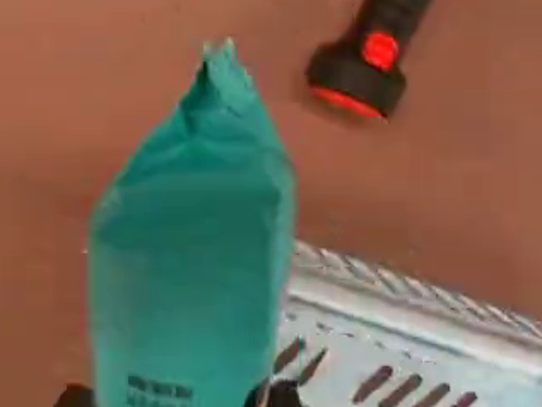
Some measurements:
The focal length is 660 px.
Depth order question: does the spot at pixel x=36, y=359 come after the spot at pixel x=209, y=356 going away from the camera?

yes

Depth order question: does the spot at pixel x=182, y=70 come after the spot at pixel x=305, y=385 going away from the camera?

no

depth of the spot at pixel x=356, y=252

44.5 cm

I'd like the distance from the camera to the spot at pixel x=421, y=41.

41.4 cm

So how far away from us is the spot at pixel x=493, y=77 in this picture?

42.4 cm

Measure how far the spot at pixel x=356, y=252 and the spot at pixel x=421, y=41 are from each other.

14.0 cm

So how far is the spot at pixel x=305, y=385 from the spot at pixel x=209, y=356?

37.9 cm

